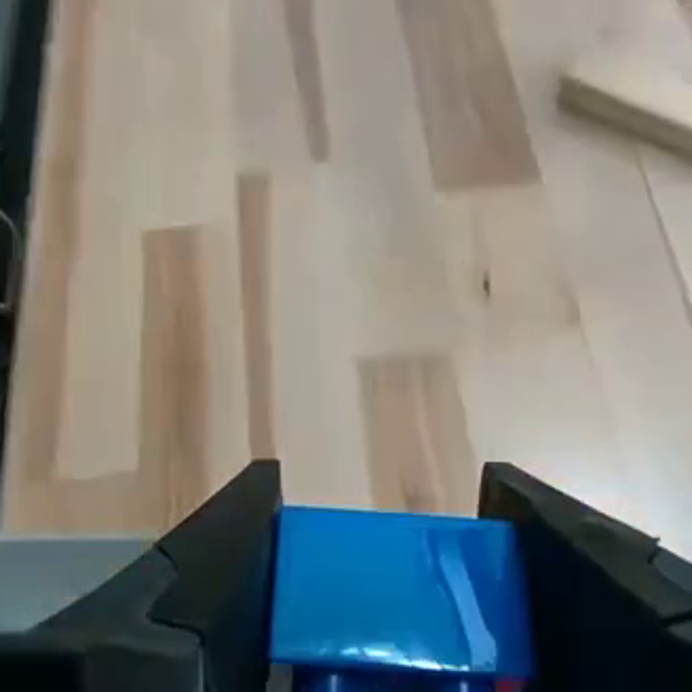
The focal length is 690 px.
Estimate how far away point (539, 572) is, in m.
0.081
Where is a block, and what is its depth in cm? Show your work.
Pixel: (617, 91)
Edge pixels: (639, 135), (666, 71)
Span in pixels = sqrt((666 - 639)^2 + (135 - 71)^2) = 69 px
Physical span ≈ 3.0 cm
Depth = focal length * physical span / span in pixels = 690 * 3.0 / 69 = 30.0 cm
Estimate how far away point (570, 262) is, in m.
0.279
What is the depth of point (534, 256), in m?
0.282
